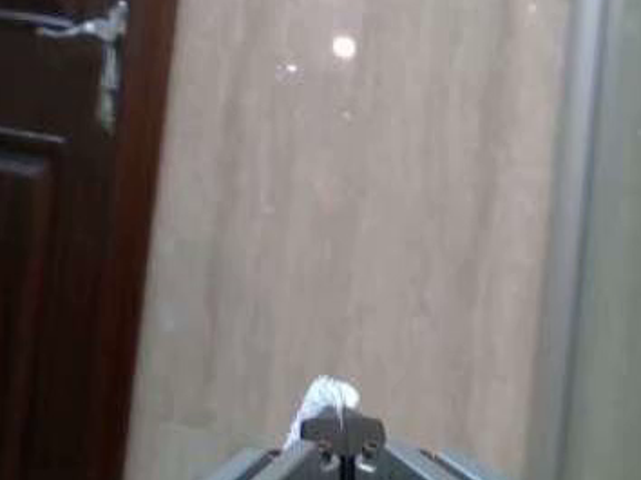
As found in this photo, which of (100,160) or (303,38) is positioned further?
(100,160)

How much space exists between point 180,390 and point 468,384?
369 mm

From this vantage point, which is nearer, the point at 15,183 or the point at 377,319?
the point at 377,319

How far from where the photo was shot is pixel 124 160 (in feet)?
2.484

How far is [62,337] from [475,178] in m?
0.623

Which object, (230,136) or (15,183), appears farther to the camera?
(15,183)

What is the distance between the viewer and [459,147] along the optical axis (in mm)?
756

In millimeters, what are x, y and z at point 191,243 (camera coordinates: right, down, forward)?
(-170, 4, 764)

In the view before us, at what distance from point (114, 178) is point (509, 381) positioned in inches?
21.38

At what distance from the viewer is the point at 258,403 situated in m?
0.752

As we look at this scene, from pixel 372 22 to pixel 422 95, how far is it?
0.097 m

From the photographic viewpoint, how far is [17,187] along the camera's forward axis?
2.902 ft

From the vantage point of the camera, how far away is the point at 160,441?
0.755 meters

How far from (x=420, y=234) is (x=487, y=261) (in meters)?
0.089

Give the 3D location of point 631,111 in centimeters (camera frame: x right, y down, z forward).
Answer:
(38.1, -11.8, 72.2)

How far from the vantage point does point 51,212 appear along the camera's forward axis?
880 mm

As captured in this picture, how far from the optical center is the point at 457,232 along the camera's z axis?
29.61 inches

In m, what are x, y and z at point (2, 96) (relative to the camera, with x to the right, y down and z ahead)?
(-0.491, -0.166, 0.890)

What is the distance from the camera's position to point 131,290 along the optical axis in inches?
29.46

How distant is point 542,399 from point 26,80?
32.05 inches

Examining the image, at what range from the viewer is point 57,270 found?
0.876 meters
